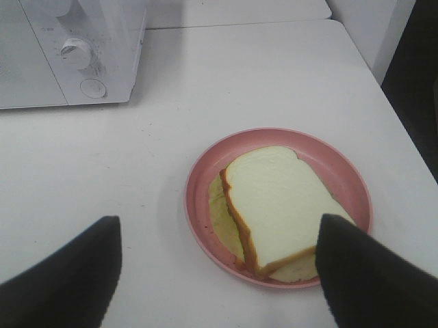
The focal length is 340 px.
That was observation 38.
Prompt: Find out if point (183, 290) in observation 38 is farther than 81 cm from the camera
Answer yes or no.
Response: no

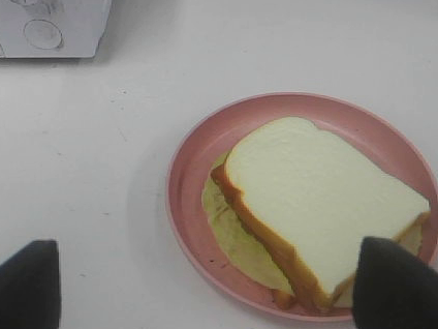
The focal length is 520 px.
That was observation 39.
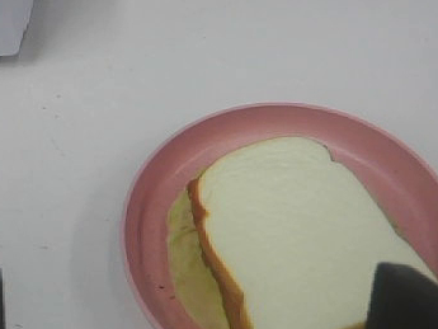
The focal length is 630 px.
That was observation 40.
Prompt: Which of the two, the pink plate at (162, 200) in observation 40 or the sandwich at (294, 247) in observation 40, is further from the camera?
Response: pink plate

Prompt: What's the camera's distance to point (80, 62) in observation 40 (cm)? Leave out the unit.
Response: 53.3

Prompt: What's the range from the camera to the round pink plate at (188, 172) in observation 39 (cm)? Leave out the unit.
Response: 42.7

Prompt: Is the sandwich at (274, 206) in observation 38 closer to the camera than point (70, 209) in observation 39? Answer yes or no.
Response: yes

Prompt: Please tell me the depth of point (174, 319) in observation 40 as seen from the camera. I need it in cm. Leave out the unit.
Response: 37.4

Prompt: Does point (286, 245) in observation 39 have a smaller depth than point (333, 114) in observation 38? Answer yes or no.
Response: yes

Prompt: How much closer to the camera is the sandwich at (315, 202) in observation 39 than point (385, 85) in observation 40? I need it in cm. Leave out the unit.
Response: 15.2

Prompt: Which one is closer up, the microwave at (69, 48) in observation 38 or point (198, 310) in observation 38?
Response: point (198, 310) in observation 38

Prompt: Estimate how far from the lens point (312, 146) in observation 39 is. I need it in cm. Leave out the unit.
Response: 39.7

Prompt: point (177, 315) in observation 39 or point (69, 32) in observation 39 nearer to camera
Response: point (177, 315) in observation 39

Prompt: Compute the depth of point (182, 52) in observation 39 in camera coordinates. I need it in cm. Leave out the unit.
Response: 55.0

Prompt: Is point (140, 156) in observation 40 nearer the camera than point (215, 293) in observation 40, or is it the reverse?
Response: point (215, 293) in observation 40

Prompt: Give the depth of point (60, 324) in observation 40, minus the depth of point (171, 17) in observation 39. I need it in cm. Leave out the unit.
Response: -20.5

